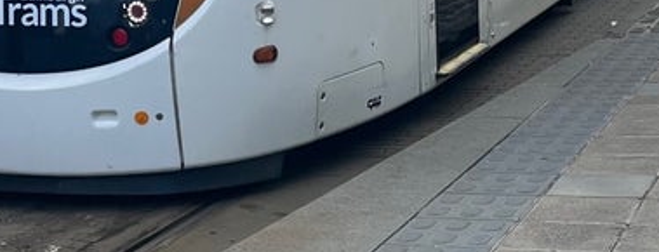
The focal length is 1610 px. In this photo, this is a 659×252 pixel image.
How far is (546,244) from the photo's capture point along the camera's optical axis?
6.64m

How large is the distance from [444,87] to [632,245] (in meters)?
4.72

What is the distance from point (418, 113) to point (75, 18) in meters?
3.16

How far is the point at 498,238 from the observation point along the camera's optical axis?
6815mm

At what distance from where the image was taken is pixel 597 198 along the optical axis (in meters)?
7.36

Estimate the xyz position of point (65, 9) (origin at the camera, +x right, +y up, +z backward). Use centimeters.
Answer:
(-127, 56, -783)

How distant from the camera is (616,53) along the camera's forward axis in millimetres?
11881

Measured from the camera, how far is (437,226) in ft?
23.4

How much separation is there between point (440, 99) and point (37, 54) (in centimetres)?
364

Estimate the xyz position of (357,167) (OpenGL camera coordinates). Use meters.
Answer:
(0.16, -0.23, -8.99)

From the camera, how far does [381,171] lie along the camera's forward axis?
8.35 m

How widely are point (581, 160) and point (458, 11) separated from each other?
7.69 ft

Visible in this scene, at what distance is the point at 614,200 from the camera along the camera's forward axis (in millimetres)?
7306

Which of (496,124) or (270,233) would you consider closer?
(270,233)

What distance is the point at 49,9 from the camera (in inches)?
309

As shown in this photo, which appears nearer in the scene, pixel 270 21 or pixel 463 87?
pixel 270 21

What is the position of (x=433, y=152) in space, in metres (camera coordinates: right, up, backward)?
(0.57, -0.14, -8.78)

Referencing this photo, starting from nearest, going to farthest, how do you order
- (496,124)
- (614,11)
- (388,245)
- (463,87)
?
(388,245) → (496,124) → (463,87) → (614,11)

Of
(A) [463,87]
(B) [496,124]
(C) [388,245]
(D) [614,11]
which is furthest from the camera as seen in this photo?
(D) [614,11]

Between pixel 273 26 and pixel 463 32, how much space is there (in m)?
2.68

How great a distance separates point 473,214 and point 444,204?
29 cm

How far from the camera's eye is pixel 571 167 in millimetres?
8061

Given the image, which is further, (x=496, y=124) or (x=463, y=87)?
(x=463, y=87)
